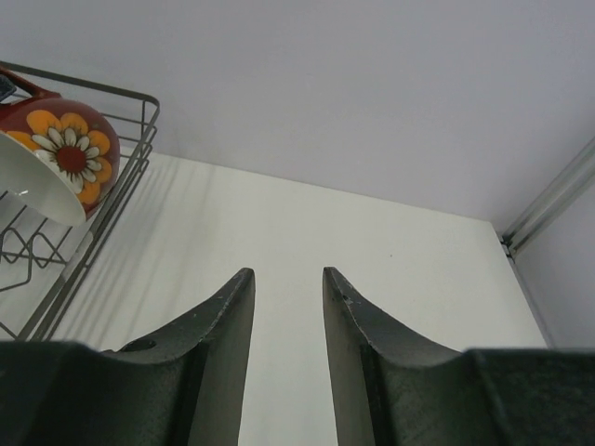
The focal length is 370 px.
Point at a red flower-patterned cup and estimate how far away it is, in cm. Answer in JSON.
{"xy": [59, 146], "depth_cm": 28.0}
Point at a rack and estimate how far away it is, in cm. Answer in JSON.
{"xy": [48, 257], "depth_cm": 40.2}
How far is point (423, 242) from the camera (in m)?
0.56
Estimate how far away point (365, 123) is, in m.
0.51
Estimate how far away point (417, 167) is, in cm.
55.9
